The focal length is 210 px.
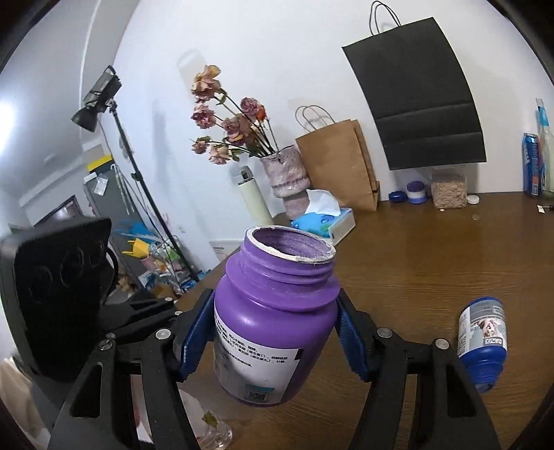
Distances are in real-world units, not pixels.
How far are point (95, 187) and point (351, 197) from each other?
285.5cm

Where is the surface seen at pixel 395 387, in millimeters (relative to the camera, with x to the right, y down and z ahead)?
(38, 48, 46)

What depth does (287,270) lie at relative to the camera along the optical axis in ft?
0.259

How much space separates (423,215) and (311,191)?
30.0 centimetres

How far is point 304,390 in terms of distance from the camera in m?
0.213

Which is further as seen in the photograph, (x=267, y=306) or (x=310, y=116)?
(x=310, y=116)

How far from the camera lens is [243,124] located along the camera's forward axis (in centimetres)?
54.1

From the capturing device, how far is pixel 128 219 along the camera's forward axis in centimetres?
227.7

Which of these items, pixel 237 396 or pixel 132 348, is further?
pixel 237 396

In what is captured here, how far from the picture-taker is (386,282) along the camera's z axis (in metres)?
0.319

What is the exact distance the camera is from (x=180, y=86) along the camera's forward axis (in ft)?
2.691

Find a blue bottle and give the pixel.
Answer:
[483,341]

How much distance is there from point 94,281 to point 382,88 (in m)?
0.552

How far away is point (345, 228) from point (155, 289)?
2.288 metres

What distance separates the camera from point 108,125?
5.563 feet

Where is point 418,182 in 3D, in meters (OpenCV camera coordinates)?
(0.407, -0.146, 0.485)

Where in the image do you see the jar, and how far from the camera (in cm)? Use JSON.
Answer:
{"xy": [277, 312], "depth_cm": 8.0}

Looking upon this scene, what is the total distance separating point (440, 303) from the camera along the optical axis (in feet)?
0.743

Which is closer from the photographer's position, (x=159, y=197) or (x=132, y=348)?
(x=132, y=348)
